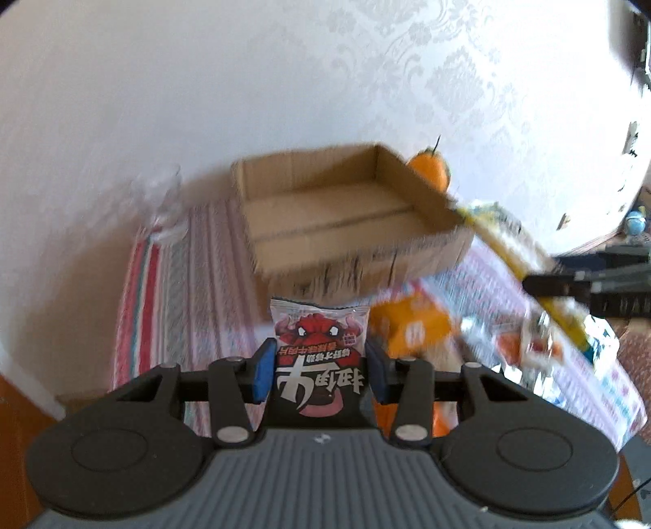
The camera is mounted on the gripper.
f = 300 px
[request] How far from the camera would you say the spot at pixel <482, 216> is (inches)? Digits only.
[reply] 8.7
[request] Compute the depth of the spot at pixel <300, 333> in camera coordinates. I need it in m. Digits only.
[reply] 0.135
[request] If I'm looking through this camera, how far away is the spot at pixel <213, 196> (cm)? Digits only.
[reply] 45.0
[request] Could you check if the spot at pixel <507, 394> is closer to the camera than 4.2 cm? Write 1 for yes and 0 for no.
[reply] 0
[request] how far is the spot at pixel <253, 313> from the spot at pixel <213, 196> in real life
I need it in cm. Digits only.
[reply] 24.7
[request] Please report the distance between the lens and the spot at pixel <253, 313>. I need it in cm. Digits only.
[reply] 29.6
